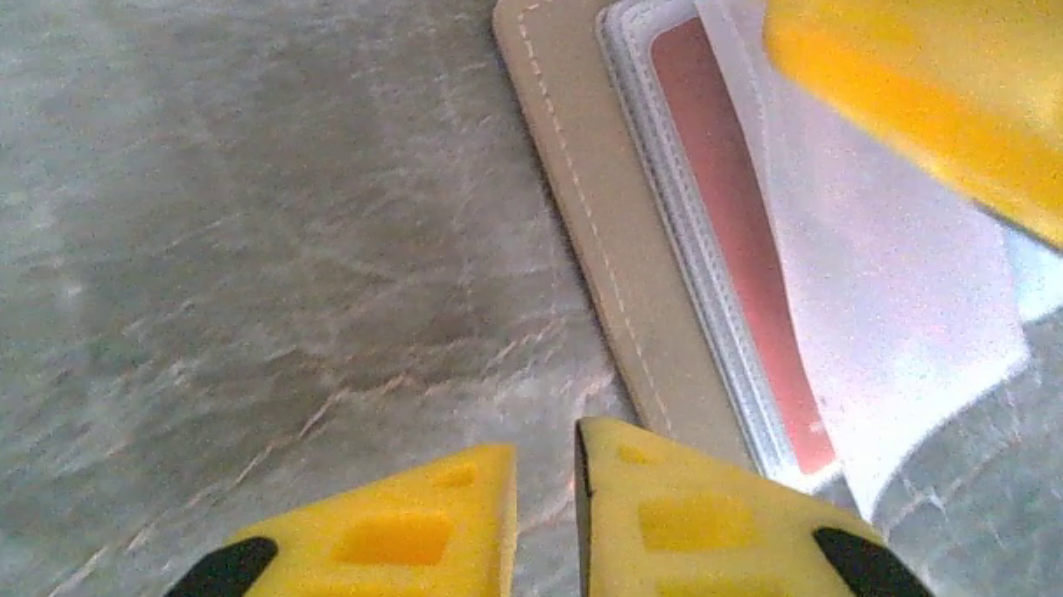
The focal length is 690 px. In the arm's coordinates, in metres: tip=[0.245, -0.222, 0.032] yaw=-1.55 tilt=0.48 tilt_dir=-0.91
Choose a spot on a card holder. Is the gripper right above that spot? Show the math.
Card holder: pixel (580, 147)
Where the gripper would land: (494, 390)
Offset right in the picture ≈ 0.015 m
Offset up in the picture ≈ 0.040 m
Picture right, in the arm's axes = (cos(yaw), sin(yaw)) = (cos(-1.55), sin(-1.55)) = (0.021, -1.000)
Picture up, in the arm's axes = (-sin(yaw), cos(yaw)) = (1.000, 0.021)
Move = offset right * picture right + offset up * picture up = 0.015 * (0.021, -1.000) + 0.040 * (1.000, 0.021) = (0.040, -0.014) m
New position = tip + move = (0.245, -0.222) + (0.040, -0.014) = (0.285, -0.236) m
Length of the move = sqrt(0.040^2 + (-0.014)^2) = 0.042 m
Lined up (within 0.02 m)? 0.042 >= 0.02, so no
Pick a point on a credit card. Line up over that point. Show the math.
Credit card: pixel (738, 235)
Where the gripper would land: (494, 390)
Offset right in the picture ≈ 0.040 m
Offset up in the picture ≈ 0.024 m
Picture right, in the arm's axes = (cos(yaw), sin(yaw)) = (cos(-1.55), sin(-1.55)) = (0.021, -1.000)
Picture up, in the arm's axes = (-sin(yaw), cos(yaw)) = (1.000, 0.021)
Move = offset right * picture right + offset up * picture up = 0.040 * (0.021, -1.000) + 0.024 * (1.000, 0.021) = (0.025, -0.039) m
New position = tip + move = (0.245, -0.222) + (0.025, -0.039) = (0.270, -0.261) m
Length of the move = sqrt(0.025^2 + (-0.039)^2) = 0.046 m
Lined up already (within 0.02 m)? 0.046 >= 0.02, so no
